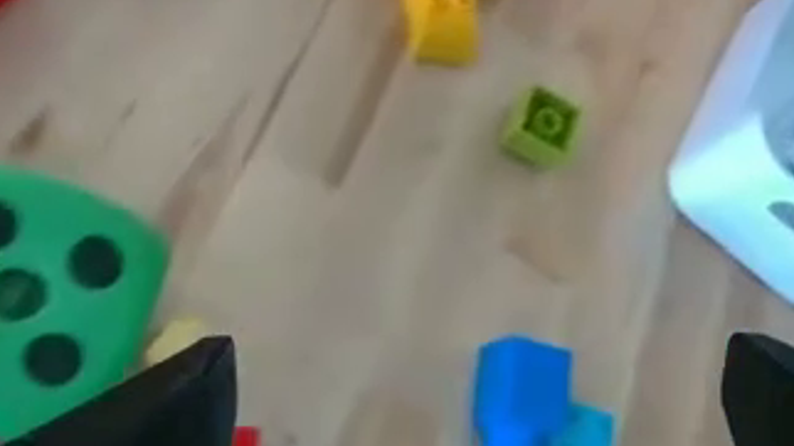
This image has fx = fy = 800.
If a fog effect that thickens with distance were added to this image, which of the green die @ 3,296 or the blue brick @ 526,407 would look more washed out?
The blue brick.
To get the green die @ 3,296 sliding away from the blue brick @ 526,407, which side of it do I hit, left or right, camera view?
Right.
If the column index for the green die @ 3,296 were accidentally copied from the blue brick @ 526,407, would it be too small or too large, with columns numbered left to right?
Too large.
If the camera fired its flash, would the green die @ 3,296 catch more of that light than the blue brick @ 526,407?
Yes.
